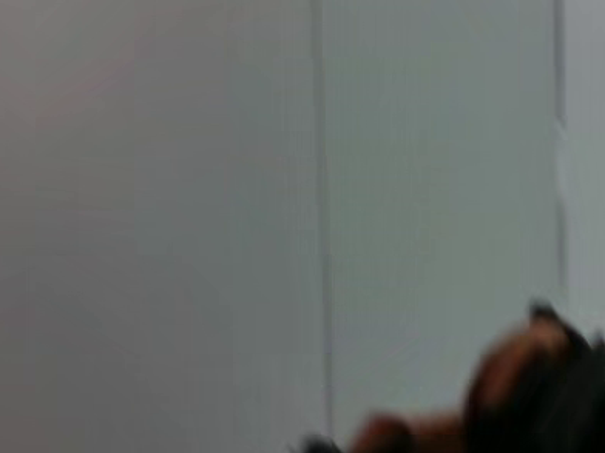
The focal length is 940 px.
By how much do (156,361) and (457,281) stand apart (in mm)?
342

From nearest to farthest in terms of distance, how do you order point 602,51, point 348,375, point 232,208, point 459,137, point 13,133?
1. point 13,133
2. point 232,208
3. point 348,375
4. point 459,137
5. point 602,51

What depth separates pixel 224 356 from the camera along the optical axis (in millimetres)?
553

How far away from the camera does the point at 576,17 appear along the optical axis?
0.926 m

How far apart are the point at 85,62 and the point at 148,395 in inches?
7.02

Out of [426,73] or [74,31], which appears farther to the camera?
[426,73]

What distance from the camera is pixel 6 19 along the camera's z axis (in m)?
0.435

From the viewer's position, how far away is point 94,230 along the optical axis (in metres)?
0.475

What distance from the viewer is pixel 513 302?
0.866 meters

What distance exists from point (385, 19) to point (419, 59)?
0.175ft

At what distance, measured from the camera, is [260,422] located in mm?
582

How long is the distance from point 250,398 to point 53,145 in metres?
0.207

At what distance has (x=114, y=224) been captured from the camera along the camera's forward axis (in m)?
0.486

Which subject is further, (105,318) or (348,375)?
(348,375)

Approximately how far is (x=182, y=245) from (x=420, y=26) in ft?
0.978

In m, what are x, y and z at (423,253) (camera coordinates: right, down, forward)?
(0.095, 0.021, 0.734)

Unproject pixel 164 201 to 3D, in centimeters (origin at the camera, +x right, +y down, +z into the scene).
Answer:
(-7.5, -1.4, 51.2)

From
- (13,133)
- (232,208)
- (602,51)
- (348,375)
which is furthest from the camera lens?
(602,51)

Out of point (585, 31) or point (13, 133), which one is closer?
point (13, 133)

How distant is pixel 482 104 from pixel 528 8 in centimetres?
12.4

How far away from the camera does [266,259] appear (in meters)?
0.580

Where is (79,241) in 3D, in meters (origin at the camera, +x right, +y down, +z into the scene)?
(-0.110, 0.007, 0.468)

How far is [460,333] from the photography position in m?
0.788
